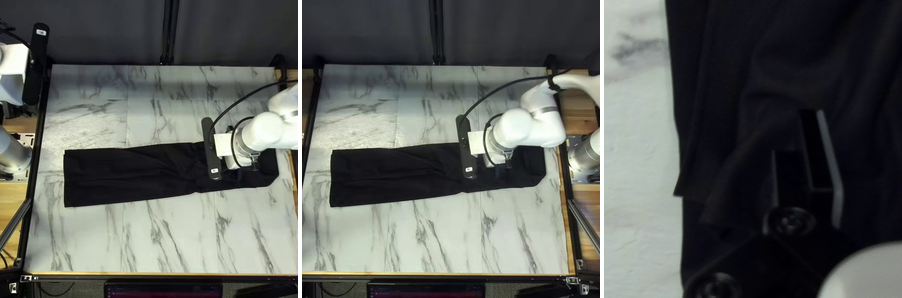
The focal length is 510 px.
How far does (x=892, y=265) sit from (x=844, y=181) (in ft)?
0.405

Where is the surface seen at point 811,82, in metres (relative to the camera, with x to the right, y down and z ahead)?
(0.022, -0.025, 0.193)

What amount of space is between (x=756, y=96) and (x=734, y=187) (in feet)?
0.120

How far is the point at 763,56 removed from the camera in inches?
7.65

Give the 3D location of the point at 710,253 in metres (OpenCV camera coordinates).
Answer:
(-0.021, 0.051, 0.256)

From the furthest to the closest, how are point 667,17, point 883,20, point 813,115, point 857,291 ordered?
point 667,17
point 883,20
point 813,115
point 857,291

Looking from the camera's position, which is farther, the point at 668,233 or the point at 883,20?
the point at 668,233

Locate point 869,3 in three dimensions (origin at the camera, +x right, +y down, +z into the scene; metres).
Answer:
(0.041, -0.051, 0.177)

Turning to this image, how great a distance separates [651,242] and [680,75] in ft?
0.304

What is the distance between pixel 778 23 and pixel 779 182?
78 millimetres

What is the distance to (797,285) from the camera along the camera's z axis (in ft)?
0.341

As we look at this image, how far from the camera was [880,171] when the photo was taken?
0.199 meters

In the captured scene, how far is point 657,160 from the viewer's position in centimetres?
23.9

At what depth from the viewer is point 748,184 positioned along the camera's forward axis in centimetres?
20.3

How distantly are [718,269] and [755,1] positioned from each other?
0.121 metres

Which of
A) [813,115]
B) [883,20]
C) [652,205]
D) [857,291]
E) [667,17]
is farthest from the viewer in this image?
[652,205]

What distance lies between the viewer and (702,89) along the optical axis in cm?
21.1

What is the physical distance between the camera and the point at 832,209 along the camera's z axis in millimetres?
113

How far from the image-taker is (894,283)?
0.245 ft

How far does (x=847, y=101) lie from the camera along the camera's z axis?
7.43 inches

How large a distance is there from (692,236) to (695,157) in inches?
1.98

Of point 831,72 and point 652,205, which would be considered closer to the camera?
point 831,72

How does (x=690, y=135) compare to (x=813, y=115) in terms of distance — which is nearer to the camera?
(x=813, y=115)
